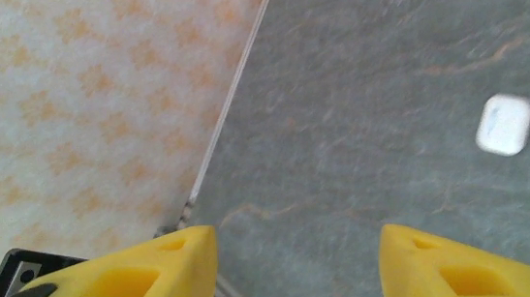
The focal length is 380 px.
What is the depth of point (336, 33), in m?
0.598
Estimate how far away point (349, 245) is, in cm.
47.8
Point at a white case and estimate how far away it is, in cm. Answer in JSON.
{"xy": [506, 124], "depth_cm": 37.7}
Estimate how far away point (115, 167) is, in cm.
70.2
